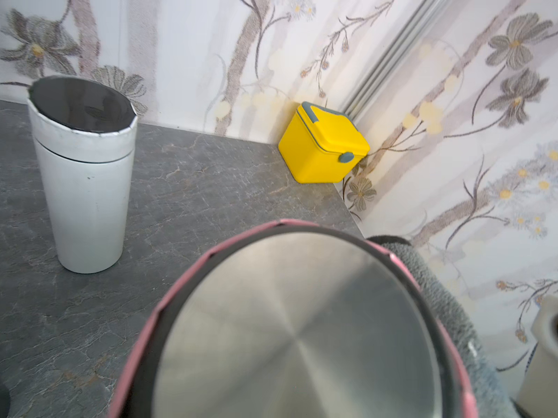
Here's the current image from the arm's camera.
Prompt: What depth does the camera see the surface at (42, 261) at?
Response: Approximately 12.3in

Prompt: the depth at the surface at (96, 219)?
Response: Approximately 9.9in

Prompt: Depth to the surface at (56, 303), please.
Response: Approximately 11.7in

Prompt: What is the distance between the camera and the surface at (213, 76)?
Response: Approximately 20.7in

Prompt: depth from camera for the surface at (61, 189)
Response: Approximately 8.4in

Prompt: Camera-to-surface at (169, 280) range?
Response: Approximately 14.4in

